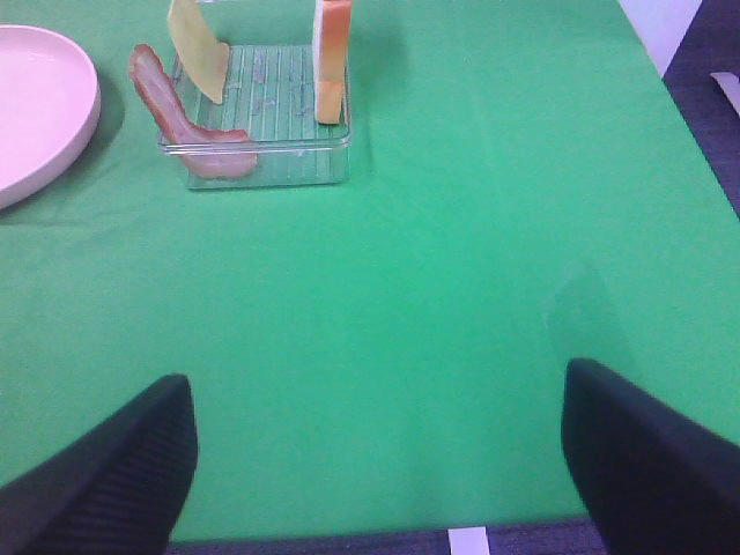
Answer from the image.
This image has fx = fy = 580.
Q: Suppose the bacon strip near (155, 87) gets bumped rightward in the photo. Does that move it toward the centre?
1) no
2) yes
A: 2) yes
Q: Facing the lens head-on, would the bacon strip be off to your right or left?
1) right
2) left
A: 1) right
